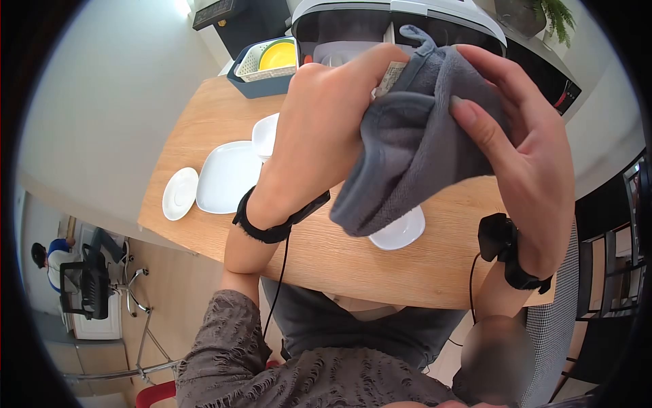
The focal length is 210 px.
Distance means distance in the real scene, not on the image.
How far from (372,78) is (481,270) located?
0.369m

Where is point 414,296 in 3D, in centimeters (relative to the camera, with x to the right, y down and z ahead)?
(13.7, 15.2, 31.4)

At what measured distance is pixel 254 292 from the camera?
28.8 cm

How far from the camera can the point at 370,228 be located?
0.118 meters

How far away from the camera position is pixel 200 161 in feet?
1.550

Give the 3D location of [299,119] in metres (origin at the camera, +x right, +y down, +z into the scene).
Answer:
(-0.020, -0.052, 0.114)

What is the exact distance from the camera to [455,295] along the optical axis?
11.97 inches

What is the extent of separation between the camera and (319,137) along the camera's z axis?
0.375 ft

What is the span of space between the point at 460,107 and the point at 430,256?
0.291 meters

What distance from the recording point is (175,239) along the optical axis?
414mm

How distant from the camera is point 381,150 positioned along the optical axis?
3.89 inches

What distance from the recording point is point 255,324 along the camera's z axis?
0.783 ft

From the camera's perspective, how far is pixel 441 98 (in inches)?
3.71

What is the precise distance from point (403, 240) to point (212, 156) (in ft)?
1.482

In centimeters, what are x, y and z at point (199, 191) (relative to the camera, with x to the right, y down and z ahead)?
(-30.9, -3.8, 41.0)
